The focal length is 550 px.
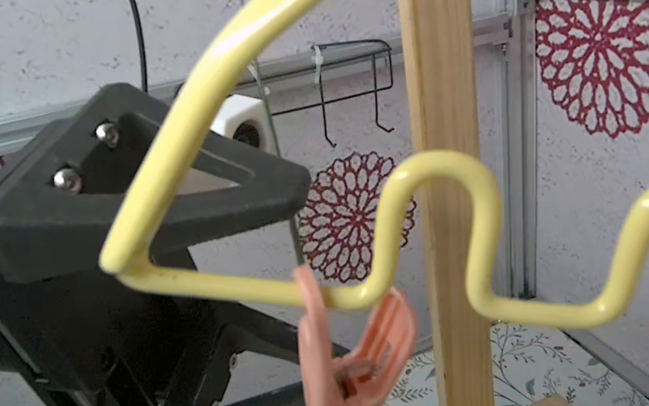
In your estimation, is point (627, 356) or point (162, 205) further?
point (627, 356)

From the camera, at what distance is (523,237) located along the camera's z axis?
791 millimetres

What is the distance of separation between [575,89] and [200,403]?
0.60 meters

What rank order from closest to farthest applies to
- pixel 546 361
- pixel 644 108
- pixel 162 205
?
pixel 162 205
pixel 644 108
pixel 546 361

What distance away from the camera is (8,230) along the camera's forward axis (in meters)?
0.13

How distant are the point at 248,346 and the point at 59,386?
0.241 ft

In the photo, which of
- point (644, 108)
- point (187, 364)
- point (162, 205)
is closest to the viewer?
point (162, 205)

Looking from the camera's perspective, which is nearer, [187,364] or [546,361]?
[187,364]

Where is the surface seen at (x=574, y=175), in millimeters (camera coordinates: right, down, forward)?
(315, -34, 687)

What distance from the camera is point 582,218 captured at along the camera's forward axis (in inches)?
27.24

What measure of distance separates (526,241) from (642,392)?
23.8cm

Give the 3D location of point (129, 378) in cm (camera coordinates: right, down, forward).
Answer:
(-6.5, 5.4, 18.5)

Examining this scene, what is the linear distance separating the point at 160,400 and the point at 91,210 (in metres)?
0.09

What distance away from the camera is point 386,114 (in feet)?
2.20

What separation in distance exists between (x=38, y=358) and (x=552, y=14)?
65.6 centimetres

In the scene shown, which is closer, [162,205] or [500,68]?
[162,205]

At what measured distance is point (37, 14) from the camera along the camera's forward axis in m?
0.52

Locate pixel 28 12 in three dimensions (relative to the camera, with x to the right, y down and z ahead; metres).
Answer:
(-0.284, -0.172, 0.514)

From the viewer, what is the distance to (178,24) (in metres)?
0.56

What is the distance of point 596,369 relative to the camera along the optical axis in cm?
65.3

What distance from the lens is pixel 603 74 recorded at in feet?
1.97

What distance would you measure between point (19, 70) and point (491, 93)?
55.7cm

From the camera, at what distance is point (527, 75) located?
70.3cm
